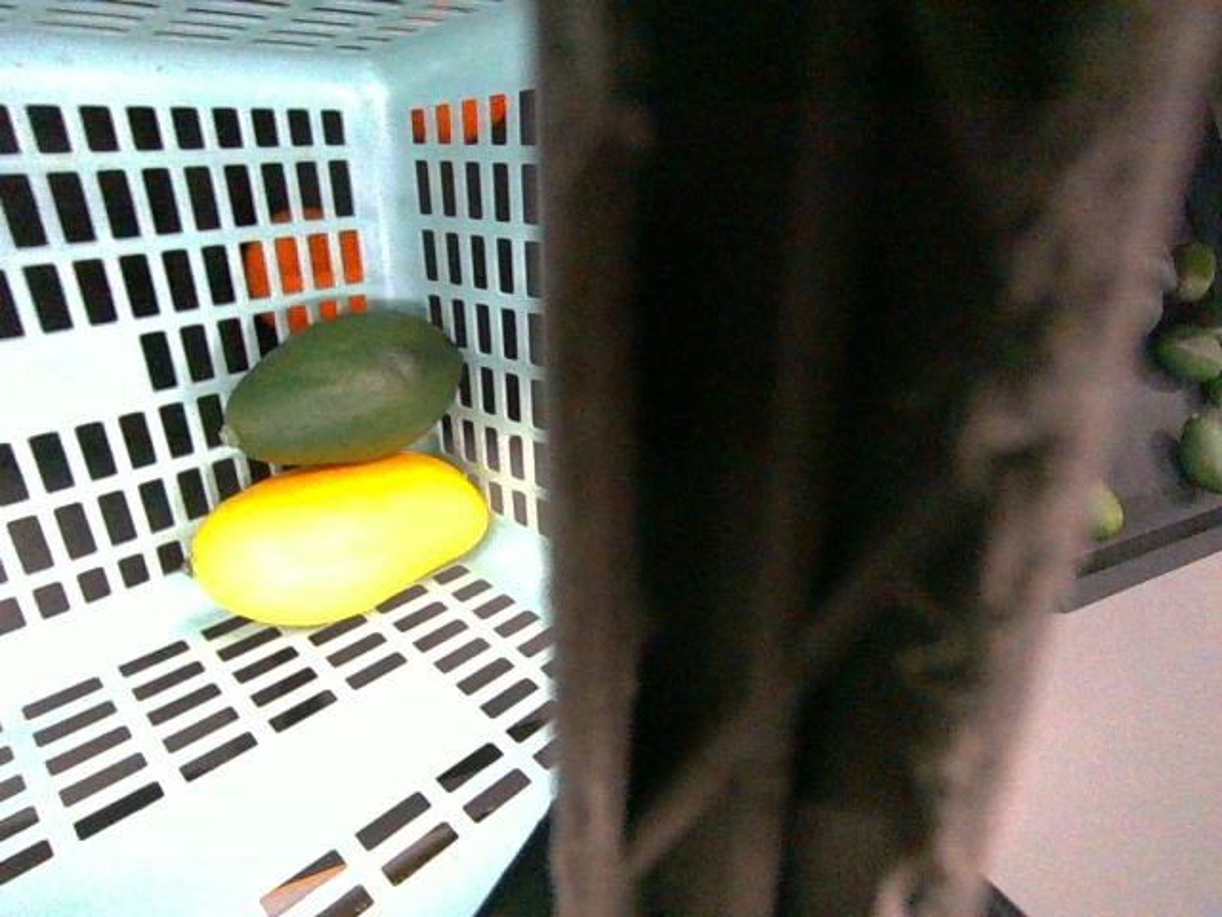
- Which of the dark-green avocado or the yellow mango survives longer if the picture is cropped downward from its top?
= the yellow mango
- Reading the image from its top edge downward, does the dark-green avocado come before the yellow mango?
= yes
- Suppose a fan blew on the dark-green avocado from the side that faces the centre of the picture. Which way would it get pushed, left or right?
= left
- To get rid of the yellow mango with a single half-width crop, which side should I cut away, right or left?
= left
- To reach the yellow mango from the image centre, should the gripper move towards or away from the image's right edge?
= away from
